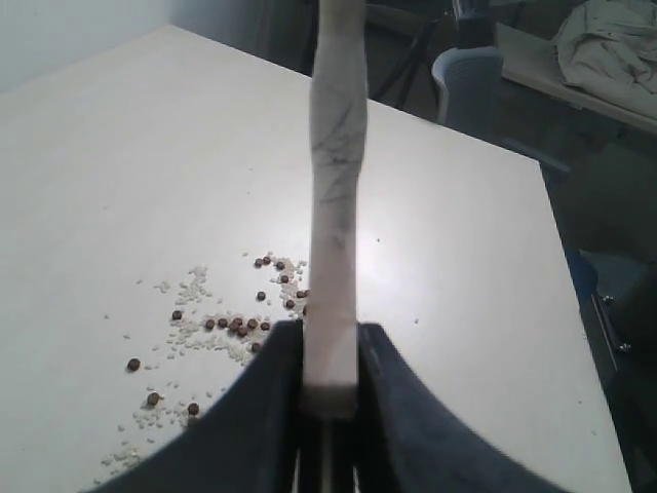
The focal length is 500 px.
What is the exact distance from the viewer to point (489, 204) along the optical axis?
27.31 inches

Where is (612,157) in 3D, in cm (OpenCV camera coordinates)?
(103.7, -23.9, 185.4)

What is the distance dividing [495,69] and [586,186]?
0.997 m

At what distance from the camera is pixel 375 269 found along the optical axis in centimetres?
51.1

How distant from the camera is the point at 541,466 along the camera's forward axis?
0.382m

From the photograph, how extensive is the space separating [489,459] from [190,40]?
90.1 cm

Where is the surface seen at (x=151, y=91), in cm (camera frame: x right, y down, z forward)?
(-23.4, -17.5, 67.8)

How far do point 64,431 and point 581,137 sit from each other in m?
1.925

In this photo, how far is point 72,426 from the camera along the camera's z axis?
0.309 metres

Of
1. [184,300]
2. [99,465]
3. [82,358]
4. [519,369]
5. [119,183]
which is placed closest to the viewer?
[99,465]

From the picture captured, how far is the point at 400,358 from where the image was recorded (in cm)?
9.9

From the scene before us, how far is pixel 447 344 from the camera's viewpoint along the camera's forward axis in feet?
1.492

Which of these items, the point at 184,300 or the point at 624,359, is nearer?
the point at 184,300

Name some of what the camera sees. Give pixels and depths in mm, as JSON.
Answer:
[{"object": "cream handle", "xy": [338, 175], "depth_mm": 103}, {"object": "chair", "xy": [467, 83], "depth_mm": 1085}]

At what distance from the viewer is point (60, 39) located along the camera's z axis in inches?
25.10

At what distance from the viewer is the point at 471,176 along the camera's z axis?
2.474 ft

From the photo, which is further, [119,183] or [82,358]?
[119,183]

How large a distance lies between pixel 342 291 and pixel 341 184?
2.2 centimetres
